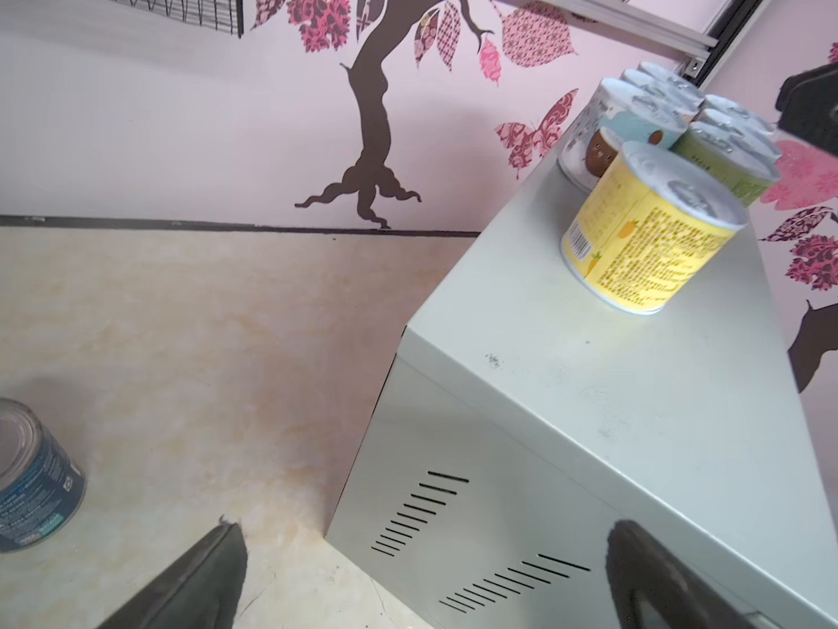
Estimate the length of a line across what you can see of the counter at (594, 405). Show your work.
Physical span ≈ 25.2 cm
Endpoints: (371, 417), (798, 395)
Span in pixels = √((798 − 371)² + (417 − 395)²) = 428 px
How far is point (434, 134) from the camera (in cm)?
71.7
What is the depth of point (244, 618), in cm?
36.3
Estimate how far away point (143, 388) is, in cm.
46.0
